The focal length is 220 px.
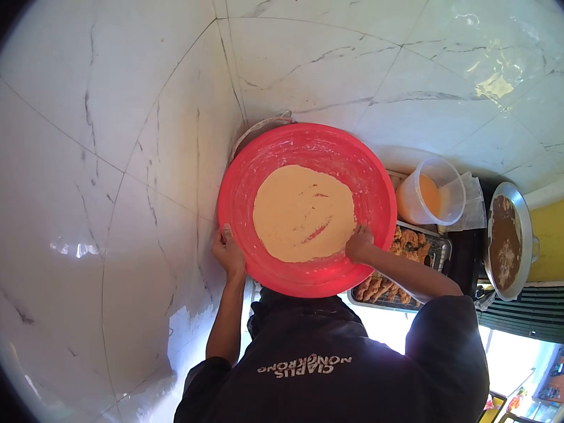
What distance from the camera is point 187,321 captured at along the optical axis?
1.315ft

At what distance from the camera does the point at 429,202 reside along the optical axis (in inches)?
25.53

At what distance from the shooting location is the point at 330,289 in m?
0.484

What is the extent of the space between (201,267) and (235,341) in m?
0.187

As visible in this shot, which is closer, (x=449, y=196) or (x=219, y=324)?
(x=219, y=324)

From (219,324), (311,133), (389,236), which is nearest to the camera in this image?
(219,324)

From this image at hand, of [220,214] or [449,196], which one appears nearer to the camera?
[220,214]

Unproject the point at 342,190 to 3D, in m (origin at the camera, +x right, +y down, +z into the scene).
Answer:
(0.194, -0.067, 0.673)

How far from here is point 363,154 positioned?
54.0 centimetres

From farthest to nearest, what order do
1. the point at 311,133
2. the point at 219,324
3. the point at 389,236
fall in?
the point at 311,133
the point at 389,236
the point at 219,324

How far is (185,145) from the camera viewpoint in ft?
1.034

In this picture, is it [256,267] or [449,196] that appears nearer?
[256,267]

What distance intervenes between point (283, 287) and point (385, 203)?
1.110ft

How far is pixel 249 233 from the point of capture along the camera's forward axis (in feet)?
1.991

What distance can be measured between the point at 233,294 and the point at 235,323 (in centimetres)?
6.6

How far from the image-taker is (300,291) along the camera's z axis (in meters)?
0.486

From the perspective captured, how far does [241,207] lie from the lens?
0.597 m

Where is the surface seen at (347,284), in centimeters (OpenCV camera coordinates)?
(15.4, 17.6, 48.3)

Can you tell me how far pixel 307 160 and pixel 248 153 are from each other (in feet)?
0.672

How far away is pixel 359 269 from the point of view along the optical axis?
52.7 cm

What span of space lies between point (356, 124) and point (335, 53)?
23.3 cm

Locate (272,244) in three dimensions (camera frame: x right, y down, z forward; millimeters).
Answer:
(-29, 100, 646)

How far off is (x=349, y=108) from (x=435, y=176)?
0.407m
